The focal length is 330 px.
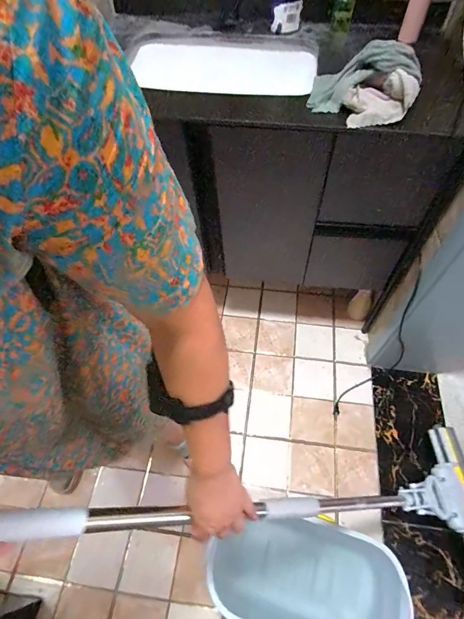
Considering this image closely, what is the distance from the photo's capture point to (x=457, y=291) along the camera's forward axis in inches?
38.67

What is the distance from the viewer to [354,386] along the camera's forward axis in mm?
1179

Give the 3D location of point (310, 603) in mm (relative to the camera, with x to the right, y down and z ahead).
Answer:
(206, 764, 856)

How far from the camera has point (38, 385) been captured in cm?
41.4

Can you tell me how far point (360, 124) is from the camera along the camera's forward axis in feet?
2.122

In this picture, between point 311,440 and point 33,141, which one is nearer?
point 33,141

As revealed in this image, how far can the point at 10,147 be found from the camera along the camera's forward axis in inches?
5.48

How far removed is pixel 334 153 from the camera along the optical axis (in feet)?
2.409

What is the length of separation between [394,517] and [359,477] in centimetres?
13.7

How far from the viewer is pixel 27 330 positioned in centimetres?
36.5

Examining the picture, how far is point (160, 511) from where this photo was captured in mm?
436

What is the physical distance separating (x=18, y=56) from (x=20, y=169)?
1.59 inches

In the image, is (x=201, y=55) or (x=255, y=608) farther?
(x=201, y=55)

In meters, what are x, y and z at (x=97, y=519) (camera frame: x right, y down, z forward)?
(-0.154, 0.243, 0.390)

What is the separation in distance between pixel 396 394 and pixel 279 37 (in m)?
1.151

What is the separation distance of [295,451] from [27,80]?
3.727 ft

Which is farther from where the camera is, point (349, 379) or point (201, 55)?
point (349, 379)

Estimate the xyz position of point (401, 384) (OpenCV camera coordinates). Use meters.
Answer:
(0.611, 0.270, 1.172)

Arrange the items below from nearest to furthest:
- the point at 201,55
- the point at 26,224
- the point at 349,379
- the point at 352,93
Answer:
the point at 26,224
the point at 352,93
the point at 201,55
the point at 349,379

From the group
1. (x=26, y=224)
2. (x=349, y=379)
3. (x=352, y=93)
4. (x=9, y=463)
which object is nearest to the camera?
(x=26, y=224)

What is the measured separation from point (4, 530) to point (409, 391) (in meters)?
1.186

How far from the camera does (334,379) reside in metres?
1.196

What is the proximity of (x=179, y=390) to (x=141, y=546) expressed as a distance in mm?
902
